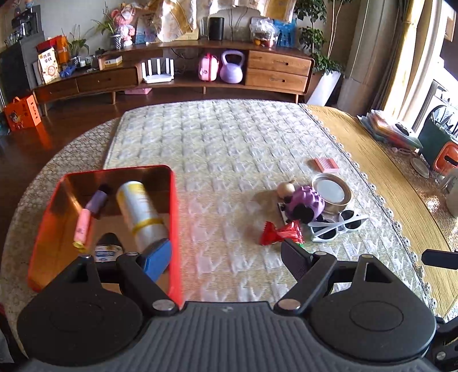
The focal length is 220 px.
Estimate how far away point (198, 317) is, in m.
0.055
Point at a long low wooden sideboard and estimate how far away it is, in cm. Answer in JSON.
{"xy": [283, 70], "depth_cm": 141.1}
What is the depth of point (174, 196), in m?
0.269
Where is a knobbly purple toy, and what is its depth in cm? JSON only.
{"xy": [306, 205], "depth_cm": 28.2}
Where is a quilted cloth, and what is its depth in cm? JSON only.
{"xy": [229, 151], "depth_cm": 41.0}
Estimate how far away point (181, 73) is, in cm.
161.4
